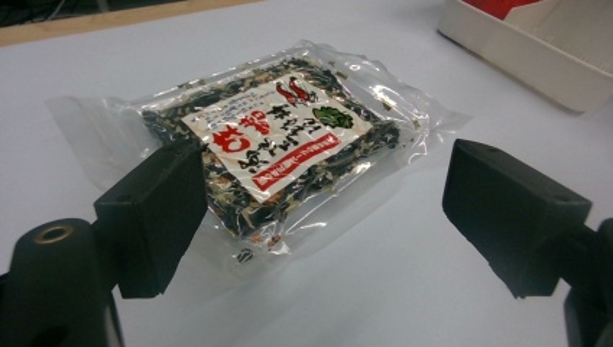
Could you figure out which of the spot at <382, 117> and the spot at <64, 130> is farther away?
the spot at <382, 117>
Of the spot at <80, 181> and the spot at <561, 203>, which has the smaller depth?
the spot at <561, 203>
I'd like to know which is nearer the camera: the spot at <93, 54> or the packet at <275, 145>.
the packet at <275, 145>
quick q: the spot at <207, 155> under 6 in from the cam? Write 1 for yes and 0 for no.
0
